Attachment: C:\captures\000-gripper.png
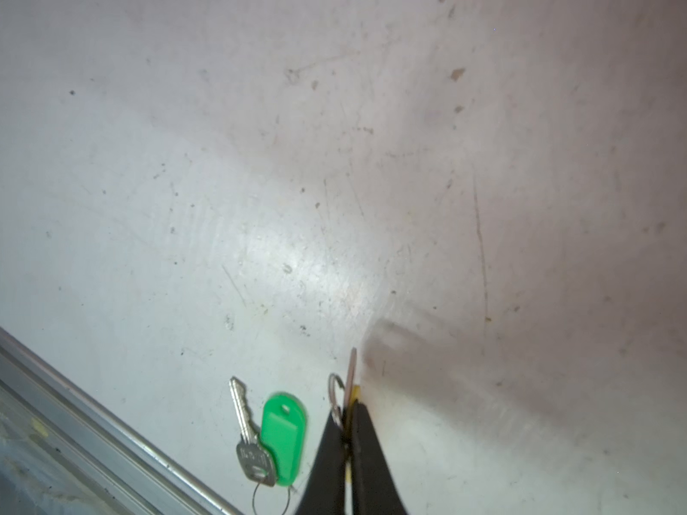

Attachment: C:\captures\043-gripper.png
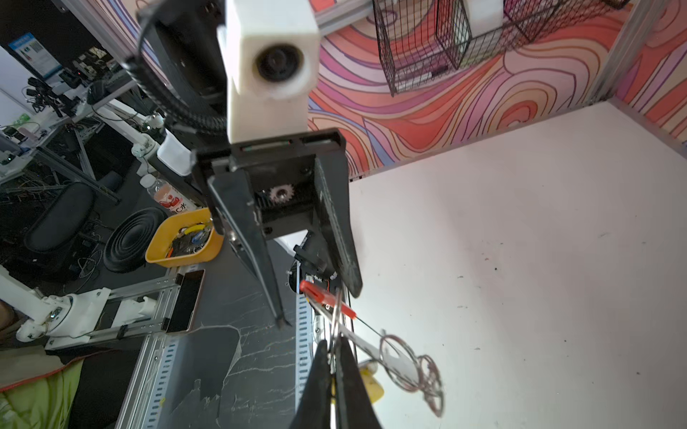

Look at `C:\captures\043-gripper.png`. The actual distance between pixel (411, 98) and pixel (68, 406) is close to one hundred seventeen centimetres.
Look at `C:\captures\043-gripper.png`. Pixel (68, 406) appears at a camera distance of sixty-three centimetres.
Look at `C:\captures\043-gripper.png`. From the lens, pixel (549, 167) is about fifty-six centimetres away.
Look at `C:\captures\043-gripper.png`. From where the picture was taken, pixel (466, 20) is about thirty-seven centimetres away.
